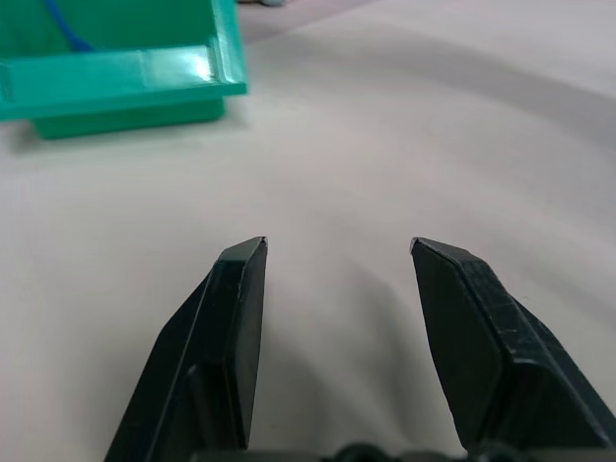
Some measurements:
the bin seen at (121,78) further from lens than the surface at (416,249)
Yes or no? Yes
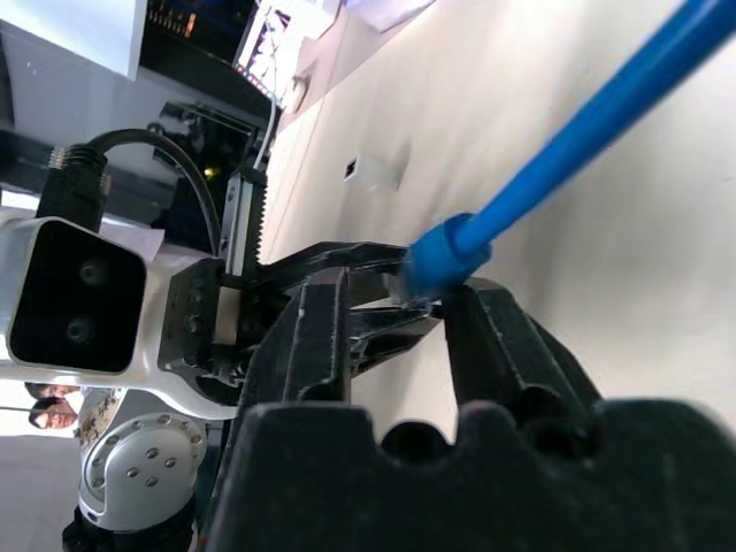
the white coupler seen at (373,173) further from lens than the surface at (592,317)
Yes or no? Yes
